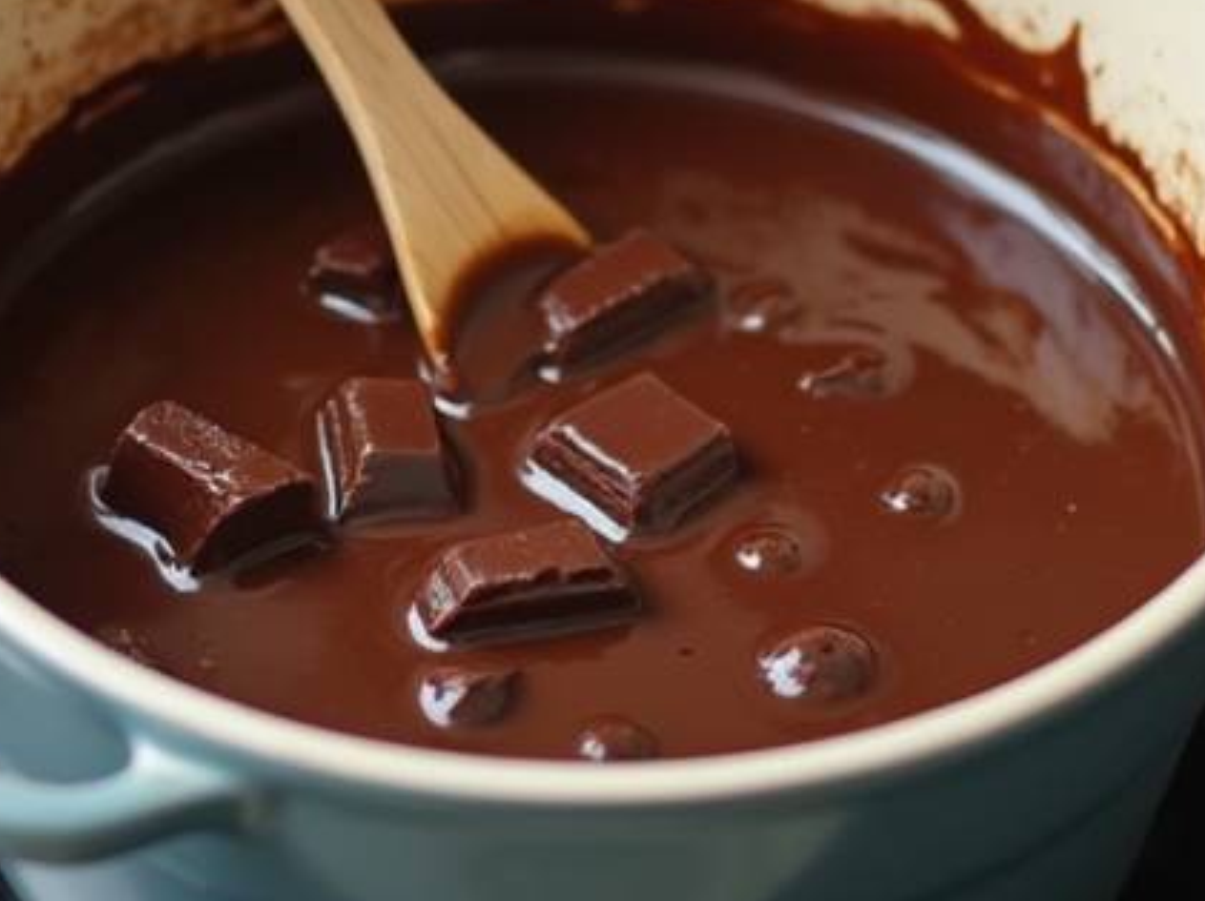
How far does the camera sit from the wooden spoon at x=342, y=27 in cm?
~69.8 centimeters
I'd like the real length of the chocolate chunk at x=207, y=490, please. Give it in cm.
~3.3 centimeters
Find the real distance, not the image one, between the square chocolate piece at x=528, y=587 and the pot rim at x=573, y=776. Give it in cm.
~9.7 centimeters
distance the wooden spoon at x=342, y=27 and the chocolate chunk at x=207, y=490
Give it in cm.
~9.1 centimeters
